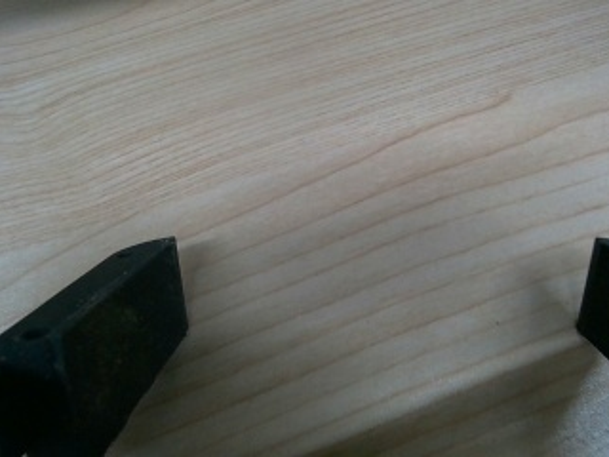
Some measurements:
Compute the depth of the surface at (128, 296) in camera coordinates. Report lengths in cm.
Answer: That's 7.8 cm.
does the camera sit more than 4 cm from the surface at (101, 372)
(Y/N)
Answer: Y
please estimate depth for the surface at (25, 374)
Report lengths in cm.
Answer: 6.5 cm.
Give me the range from the camera to the surface at (56, 429). Report lengths in cm.
Answer: It's 6.8 cm away.
